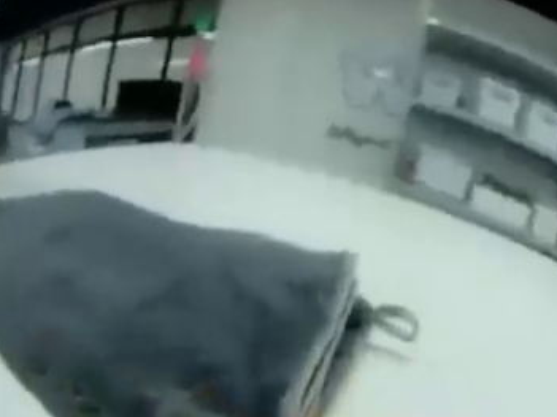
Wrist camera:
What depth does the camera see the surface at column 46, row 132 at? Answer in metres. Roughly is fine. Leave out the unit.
2.0

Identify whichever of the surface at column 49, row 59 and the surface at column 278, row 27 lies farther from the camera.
surface at column 49, row 59

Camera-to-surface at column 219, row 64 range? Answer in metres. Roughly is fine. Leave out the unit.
2.8

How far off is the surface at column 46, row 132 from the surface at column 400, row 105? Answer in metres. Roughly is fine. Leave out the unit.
2.7

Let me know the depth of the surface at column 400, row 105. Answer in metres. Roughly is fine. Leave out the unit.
2.6

